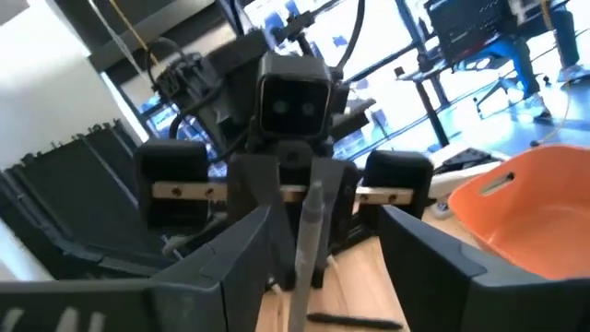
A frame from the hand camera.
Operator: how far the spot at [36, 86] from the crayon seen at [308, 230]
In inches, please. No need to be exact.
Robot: 151 inches
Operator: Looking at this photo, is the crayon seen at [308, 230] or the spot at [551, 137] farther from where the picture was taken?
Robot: the spot at [551, 137]
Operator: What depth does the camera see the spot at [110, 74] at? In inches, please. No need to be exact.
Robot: 129 inches
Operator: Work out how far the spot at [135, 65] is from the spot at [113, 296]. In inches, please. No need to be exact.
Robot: 148 inches
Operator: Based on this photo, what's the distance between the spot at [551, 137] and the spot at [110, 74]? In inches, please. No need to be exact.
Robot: 163 inches
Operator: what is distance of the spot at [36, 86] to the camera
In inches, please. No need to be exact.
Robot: 113 inches
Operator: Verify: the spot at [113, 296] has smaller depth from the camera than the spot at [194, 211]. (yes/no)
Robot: yes
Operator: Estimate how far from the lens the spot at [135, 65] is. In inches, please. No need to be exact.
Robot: 125 inches
